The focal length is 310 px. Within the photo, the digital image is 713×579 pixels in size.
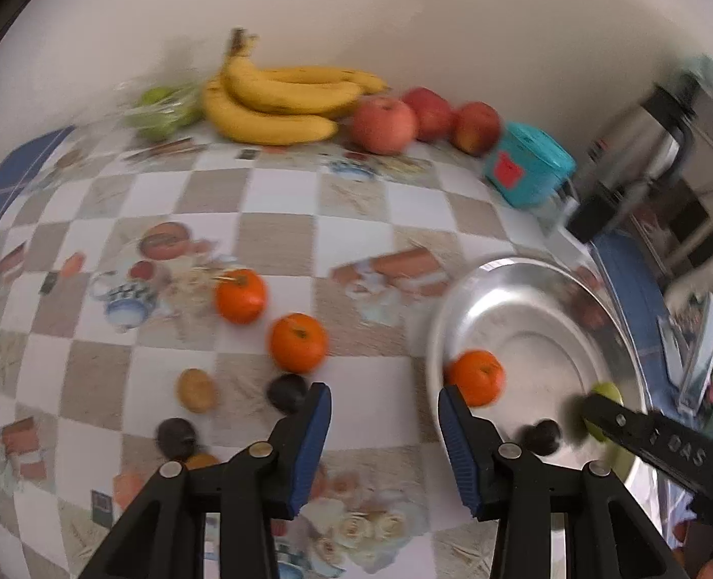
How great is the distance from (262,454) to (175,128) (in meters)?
0.383

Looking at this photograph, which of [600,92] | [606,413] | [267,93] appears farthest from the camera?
[600,92]

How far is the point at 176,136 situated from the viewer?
307 mm

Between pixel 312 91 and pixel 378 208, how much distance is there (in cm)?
15.3

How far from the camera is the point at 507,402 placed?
0.203 meters

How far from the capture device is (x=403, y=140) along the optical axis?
311mm

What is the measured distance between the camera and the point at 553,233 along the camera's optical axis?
30.2 cm

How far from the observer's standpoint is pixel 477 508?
0.186ft

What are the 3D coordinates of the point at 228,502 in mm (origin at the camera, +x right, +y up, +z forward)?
(-31, -48, 56)

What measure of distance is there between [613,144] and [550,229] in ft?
0.638

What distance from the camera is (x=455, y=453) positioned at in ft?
0.277

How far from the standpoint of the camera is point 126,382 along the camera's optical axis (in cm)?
16.2

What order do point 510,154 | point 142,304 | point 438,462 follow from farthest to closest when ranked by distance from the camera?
point 510,154 → point 142,304 → point 438,462

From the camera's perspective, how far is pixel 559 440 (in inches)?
6.69

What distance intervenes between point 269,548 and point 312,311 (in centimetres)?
17.5

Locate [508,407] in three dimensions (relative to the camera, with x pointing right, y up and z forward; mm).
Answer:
(113, -87, 201)

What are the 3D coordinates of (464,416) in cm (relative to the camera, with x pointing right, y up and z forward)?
(3.4, -4.1, 9.0)

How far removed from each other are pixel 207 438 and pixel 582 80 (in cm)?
67.1

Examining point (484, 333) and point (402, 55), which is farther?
point (402, 55)

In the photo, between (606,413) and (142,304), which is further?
(142,304)

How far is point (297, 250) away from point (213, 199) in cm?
10.0

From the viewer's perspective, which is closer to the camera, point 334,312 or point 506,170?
point 334,312

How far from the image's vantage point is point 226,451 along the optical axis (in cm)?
15.6
